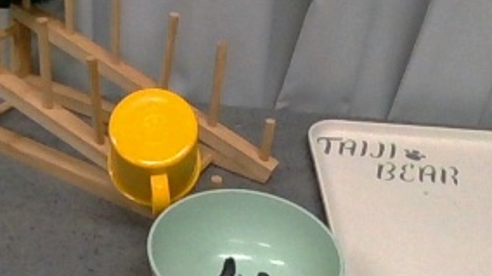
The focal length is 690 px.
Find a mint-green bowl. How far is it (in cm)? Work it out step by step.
Location: (272, 236)
Edges: (150, 261), (338, 252)
Size in the image = sqrt((338 - 150)**2 + (261 - 252)**2) = 188 px
Physical size ~ 13.4 cm
Distance from the camera = focal length * physical size / size in the image = 690 * 13.4 / 188 = 49.2 cm
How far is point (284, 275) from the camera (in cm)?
52.2
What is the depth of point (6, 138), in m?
0.67
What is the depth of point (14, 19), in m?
0.72
